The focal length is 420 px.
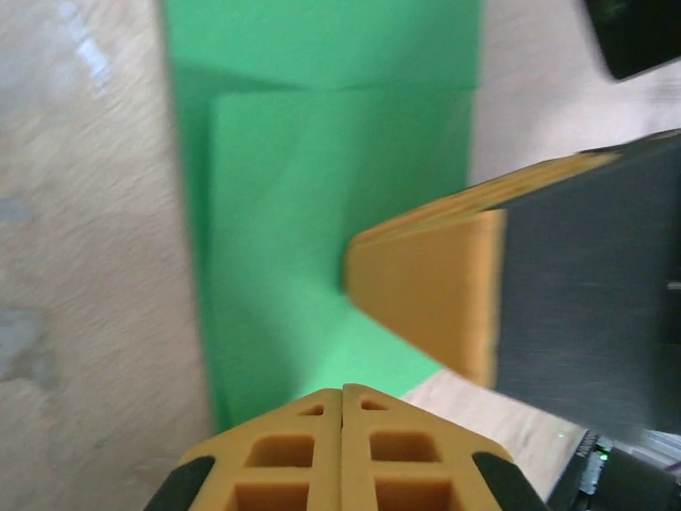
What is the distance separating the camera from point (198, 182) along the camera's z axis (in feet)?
0.248

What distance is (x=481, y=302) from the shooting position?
0.079 m

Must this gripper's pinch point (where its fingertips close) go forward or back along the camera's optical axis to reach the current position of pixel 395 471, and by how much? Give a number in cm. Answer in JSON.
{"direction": "back", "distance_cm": 3.5}

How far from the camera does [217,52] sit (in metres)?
0.073

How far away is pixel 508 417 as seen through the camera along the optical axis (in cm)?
22.4

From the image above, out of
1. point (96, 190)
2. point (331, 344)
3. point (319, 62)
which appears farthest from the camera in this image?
point (331, 344)

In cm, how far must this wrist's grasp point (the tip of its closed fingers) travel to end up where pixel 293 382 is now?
1.5

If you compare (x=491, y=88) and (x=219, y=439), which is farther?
(x=491, y=88)

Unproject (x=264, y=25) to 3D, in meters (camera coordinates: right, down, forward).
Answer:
(-0.014, -0.043, 0.078)

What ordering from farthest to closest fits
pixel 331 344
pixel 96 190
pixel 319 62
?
pixel 331 344 > pixel 319 62 > pixel 96 190

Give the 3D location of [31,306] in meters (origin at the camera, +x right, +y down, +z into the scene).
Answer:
(-0.046, 0.008, 0.061)

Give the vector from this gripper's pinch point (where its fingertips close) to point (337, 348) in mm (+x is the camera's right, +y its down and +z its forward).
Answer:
(0, -8, 19)

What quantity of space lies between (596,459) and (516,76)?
1.218 ft

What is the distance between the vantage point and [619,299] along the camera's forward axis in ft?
0.253

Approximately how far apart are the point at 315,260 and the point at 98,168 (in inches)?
1.98

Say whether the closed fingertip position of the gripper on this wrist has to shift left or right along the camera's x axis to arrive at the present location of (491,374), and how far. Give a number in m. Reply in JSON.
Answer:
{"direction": "right", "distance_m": 0.030}

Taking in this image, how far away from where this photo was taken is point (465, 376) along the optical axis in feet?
0.271

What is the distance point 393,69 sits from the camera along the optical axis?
104 millimetres

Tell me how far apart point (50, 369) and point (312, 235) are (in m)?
0.056

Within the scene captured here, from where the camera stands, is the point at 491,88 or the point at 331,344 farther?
the point at 491,88

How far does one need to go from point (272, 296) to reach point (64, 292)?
41mm

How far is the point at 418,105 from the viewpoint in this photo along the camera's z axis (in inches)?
4.50

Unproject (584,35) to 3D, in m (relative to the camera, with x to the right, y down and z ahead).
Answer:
(0.113, -0.098, 0.186)

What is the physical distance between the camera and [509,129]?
0.154 m

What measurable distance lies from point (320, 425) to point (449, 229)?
4.4 cm

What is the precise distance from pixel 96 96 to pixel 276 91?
33mm
